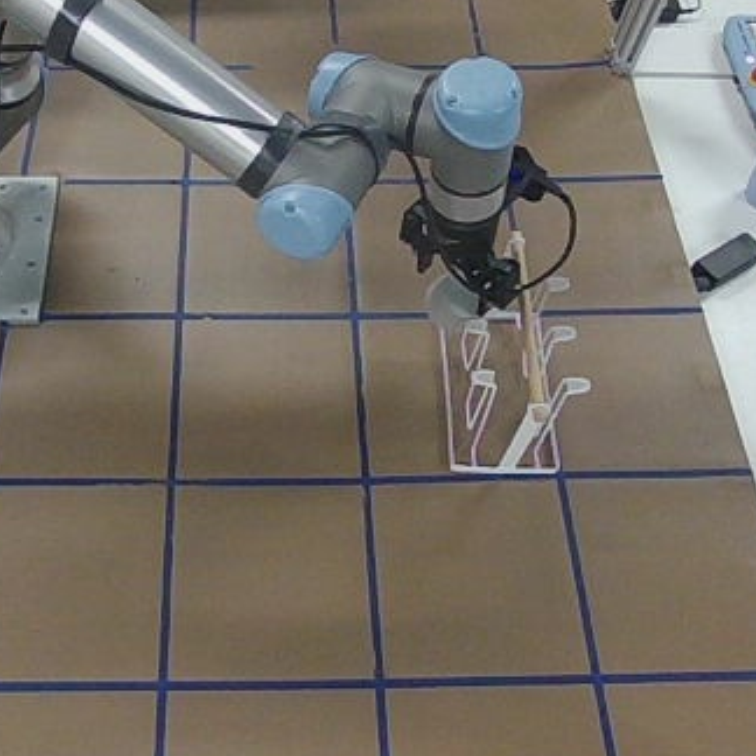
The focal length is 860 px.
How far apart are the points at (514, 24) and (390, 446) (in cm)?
81.9
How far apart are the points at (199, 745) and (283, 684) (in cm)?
10.9
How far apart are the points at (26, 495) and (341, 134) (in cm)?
59.2
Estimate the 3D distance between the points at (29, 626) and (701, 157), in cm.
124.8
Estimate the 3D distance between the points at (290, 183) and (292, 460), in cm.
43.9
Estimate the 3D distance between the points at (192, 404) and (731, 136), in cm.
103.0
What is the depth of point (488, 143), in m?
0.762
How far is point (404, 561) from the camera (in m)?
1.010
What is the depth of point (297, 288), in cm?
120.5
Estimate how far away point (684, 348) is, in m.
1.147
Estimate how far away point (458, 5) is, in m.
1.492
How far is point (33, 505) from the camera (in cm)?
105.0
